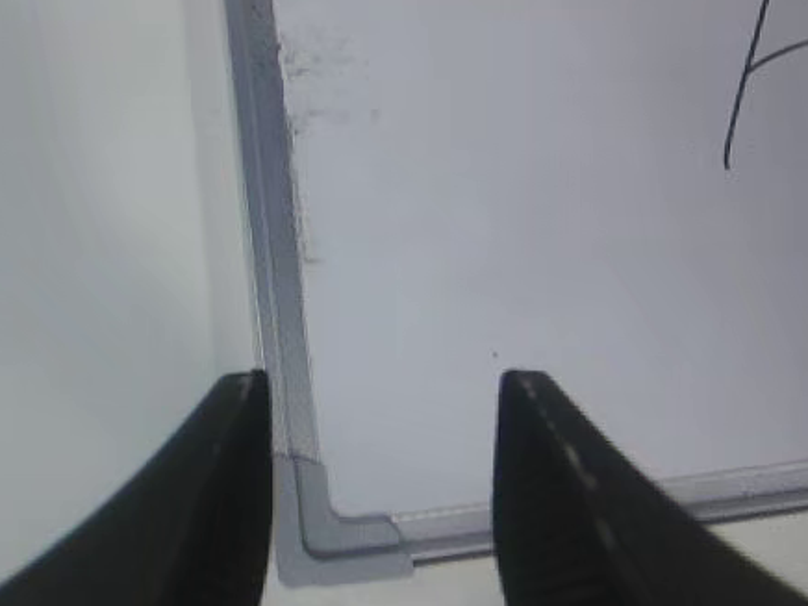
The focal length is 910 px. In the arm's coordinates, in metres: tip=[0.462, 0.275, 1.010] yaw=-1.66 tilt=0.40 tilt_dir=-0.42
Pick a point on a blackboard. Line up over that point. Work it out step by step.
Blackboard: pixel (264, 152)
Where the gripper would land: (298, 302)
Error right in the picture: about -0.013 m
Error up in the picture: about 0.054 m
Picture right, in the arm's axes = (cos(yaw), sin(yaw)) = (cos(-1.66), sin(-1.66)) = (-0.089, -0.996)
Picture up, in the arm's axes = (-sin(yaw), cos(yaw)) = (0.996, -0.089)
Move = error right * picture right + error up * picture up = -0.013 * (-0.089, -0.996) + 0.054 * (0.996, -0.089) = (0.055, 0.008) m
Goal = tip + move = (0.462, 0.275) + (0.055, 0.008) = (0.517, 0.283) m
Distance to move = sqrt(0.055^2 + 0.008^2) = 0.056 m
Already lined up (within 0.02 m)? 0.056 >= 0.02, so no
